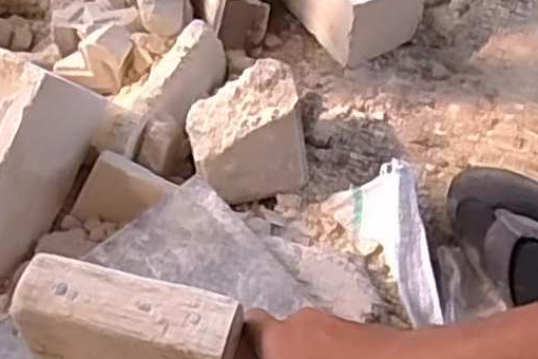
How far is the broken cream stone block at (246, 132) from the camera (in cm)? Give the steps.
Endpoints: (258, 59), (258, 201)
Real size ≈ 13.7 cm
Size in pixels = 201 - 59 = 142 px
Focal length ≈ 770 px
Depth = focal length × real size / size in pixels = 770 × 13.7 / 142 = 74.3 cm
